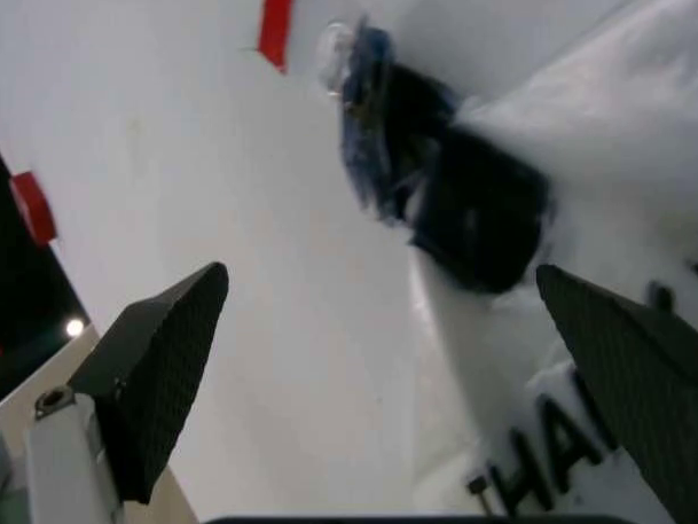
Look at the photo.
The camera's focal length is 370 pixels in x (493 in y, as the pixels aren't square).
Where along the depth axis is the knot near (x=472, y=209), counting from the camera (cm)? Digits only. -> 14.4
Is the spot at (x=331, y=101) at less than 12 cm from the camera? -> No.
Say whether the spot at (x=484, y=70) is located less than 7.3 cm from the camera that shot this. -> No.
